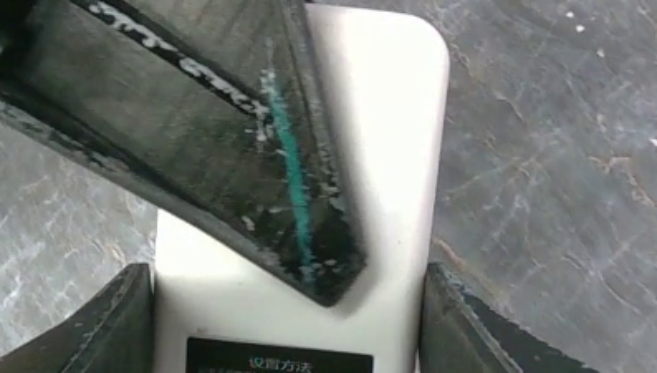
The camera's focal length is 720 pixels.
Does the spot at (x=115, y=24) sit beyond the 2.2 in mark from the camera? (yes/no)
yes
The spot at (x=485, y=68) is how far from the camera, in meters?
0.288 m
